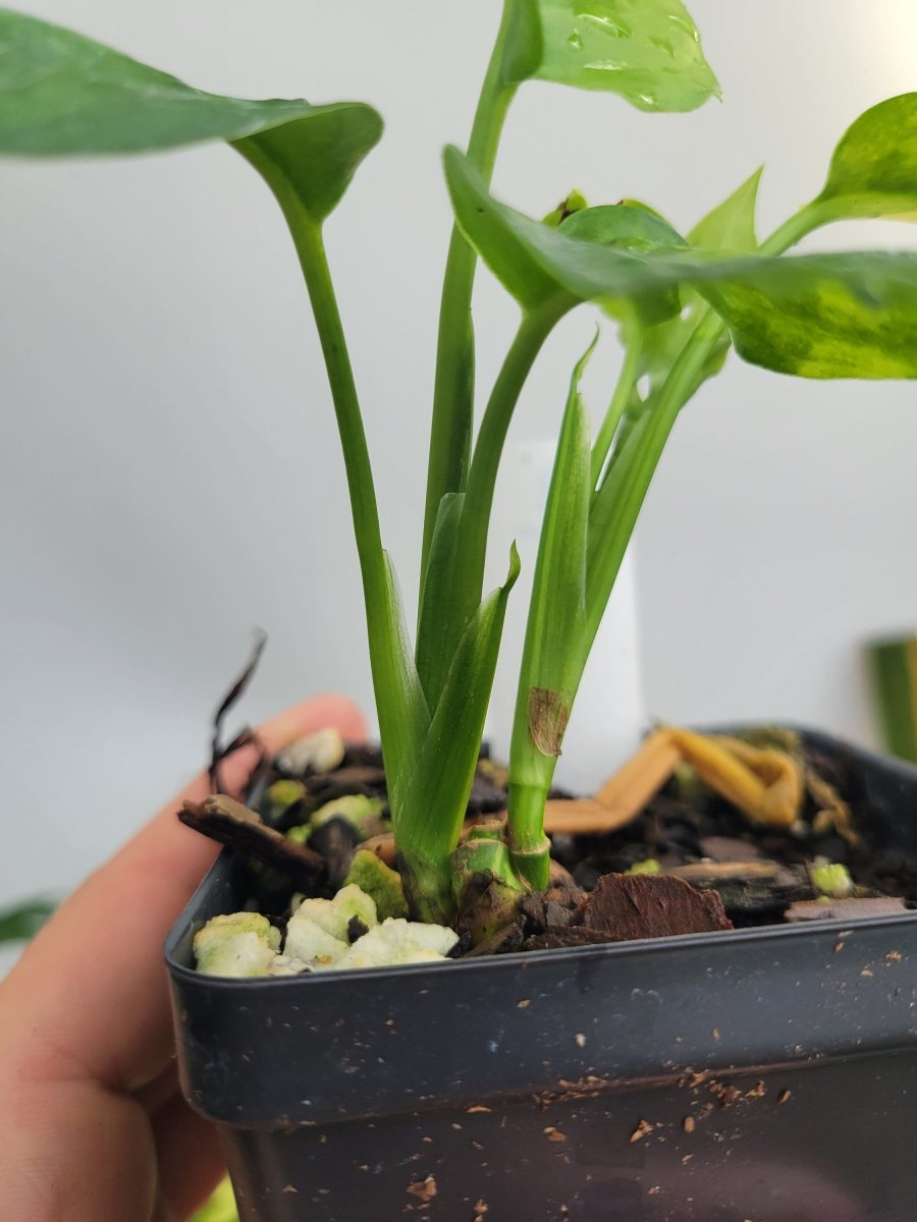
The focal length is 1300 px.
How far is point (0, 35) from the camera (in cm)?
13.0
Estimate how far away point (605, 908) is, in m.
0.152
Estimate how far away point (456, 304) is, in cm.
17.4
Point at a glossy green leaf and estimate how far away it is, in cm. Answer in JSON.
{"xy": [451, 750], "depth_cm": 16.0}
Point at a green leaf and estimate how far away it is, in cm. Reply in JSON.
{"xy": [554, 603], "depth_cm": 16.3}
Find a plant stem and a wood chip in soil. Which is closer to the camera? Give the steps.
Plant stem: at (619, 532), depth ≈ 17.4 cm
Wood chip in soil: at (650, 908), depth ≈ 15.2 cm
Comparison: 15.2 < 17.4
Closer to the camera: wood chip in soil
